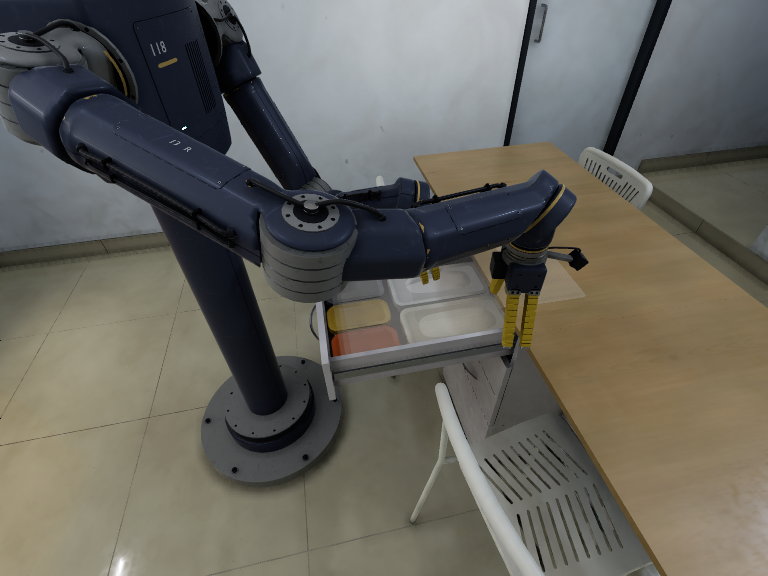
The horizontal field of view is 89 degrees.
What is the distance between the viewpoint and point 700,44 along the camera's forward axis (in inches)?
89.81

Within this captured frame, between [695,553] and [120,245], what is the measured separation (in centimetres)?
282.7

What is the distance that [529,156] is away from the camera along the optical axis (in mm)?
1552

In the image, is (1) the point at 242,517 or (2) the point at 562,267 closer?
(2) the point at 562,267

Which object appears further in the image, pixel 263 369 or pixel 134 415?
pixel 134 415

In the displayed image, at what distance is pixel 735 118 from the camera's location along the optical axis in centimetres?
266.4

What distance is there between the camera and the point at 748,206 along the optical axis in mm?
2441

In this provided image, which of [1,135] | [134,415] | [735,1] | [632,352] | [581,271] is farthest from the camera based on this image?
[735,1]

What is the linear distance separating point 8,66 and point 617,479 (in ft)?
3.36

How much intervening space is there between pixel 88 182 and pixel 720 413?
2.75 m

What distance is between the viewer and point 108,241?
236.0 cm

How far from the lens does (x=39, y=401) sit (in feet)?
5.40

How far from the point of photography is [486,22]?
1.99 m

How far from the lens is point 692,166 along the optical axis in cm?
285.1

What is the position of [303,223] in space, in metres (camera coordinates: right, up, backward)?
(-0.080, 0.064, -0.389)

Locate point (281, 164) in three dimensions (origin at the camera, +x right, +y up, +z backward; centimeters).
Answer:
(-25.9, 31.2, -99.0)

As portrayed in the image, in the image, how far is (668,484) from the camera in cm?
63.3

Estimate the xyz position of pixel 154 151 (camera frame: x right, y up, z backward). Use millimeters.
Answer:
(-252, 150, -429)

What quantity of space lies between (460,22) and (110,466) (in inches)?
97.75

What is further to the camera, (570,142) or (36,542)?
(570,142)

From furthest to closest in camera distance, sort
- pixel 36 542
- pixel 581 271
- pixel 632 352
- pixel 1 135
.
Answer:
pixel 1 135 > pixel 36 542 > pixel 581 271 > pixel 632 352

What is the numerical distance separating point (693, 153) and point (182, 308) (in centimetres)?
350.5

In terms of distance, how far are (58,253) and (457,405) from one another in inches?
97.48
